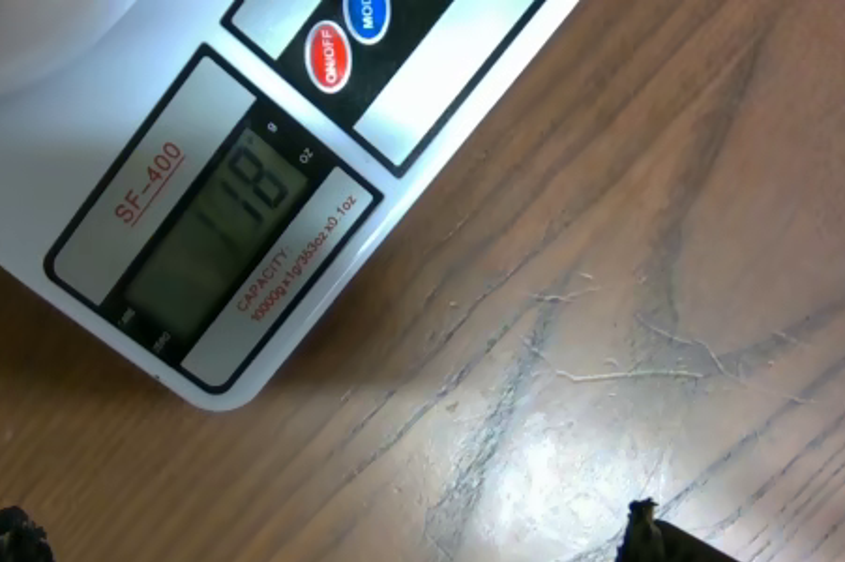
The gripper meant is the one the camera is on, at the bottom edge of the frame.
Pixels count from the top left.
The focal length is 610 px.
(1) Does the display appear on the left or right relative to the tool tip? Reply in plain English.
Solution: Confirmed: left.
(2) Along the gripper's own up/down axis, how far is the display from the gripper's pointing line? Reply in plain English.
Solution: Target offset 3.1 cm up.
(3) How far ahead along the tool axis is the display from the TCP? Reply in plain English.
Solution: That'd be 7.7 cm.
